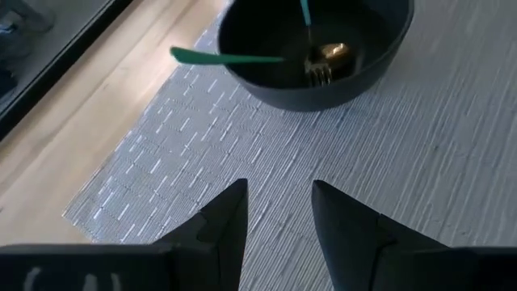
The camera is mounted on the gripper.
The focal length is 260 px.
State the lateral offset of the green utensil with respect to the gripper tips.
A) 6.2 cm right
B) 6.2 cm left
B) 6.2 cm left
What's the distance to the green utensil from the camera position?
A) 32.1 cm
B) 54.9 cm
C) 10.9 cm
D) 18.7 cm
D) 18.7 cm
sideways move needed to align with the bowl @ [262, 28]? In cm, please.
0.8 cm left
Teleop check — nudging the hand 30 cm forward, would it still be short of the bowl?
A) Yes
B) No
B) No
